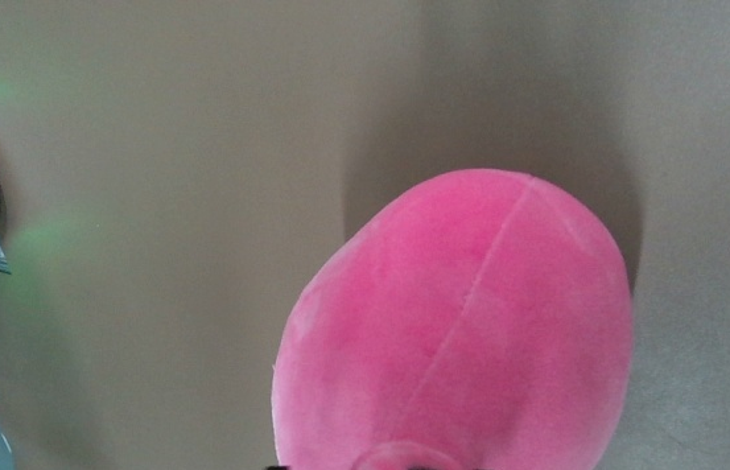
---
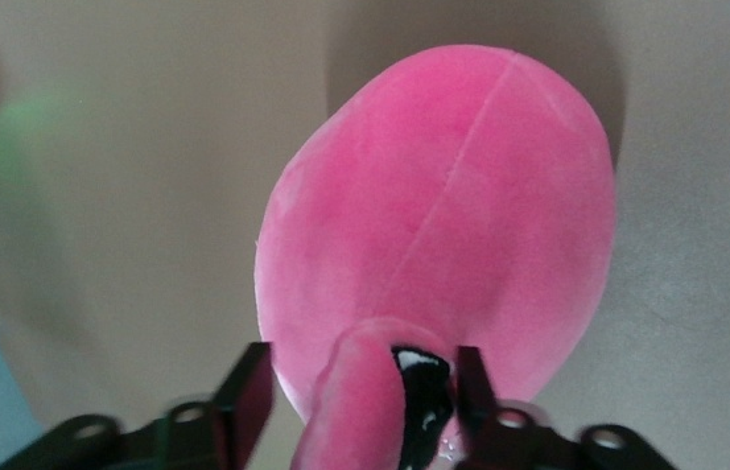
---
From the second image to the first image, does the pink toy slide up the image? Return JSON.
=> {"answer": "no"}
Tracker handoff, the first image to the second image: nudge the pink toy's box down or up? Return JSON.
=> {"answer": "up"}
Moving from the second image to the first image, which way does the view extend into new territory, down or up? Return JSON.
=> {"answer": "up"}
